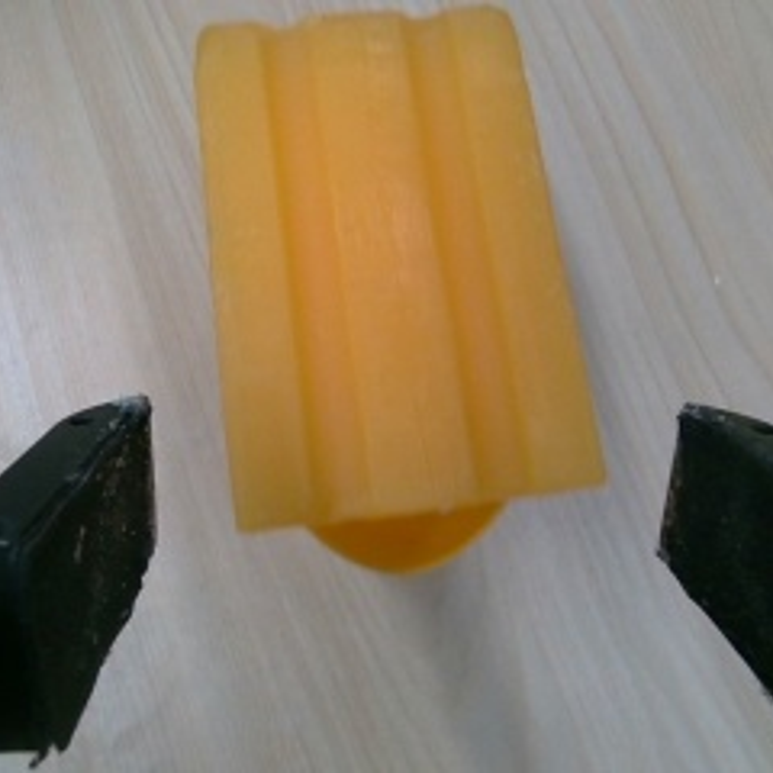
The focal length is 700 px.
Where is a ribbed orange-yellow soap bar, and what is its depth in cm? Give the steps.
Pixel: (410, 400)
Edge pixels: (217, 307), (563, 272)
Size in the image = √((563 − 217)² + (307 − 272)²) = 348 px
Real size ≈ 6.8 cm
Depth = focal length × real size ÷ size in the image = 700 × 6.8 ÷ 348 = 13.7 cm
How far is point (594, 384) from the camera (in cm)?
22.2
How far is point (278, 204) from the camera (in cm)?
13.9
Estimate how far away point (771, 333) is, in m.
0.23
